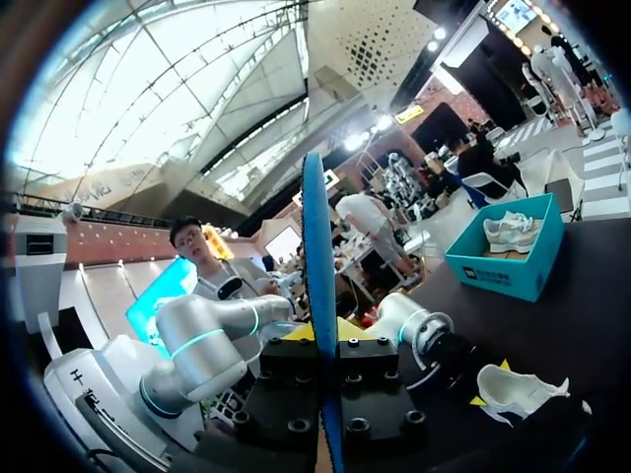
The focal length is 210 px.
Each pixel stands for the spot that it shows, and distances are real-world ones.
Q1. What's the as-the-crow-flies distance from pixel (358, 100) to pixel (362, 324)?
A1. roughly 6.31 m

Q2. Checking: how far is pixel (358, 100) from my camera right now?
A2. I'd say 5.36 m.

Q3. Nearer to camera: pixel (362, 324), or pixel (368, 297)?
A3. Pixel (362, 324), by the look of it.

Q4. Could you estimate how far pixel (504, 187) is from the camera?
A4. 1.43 m or so.

Q5. How far would I have to move to get from pixel (504, 187) to pixel (358, 389) in a straight line?
A5. Roughly 2.24 m.

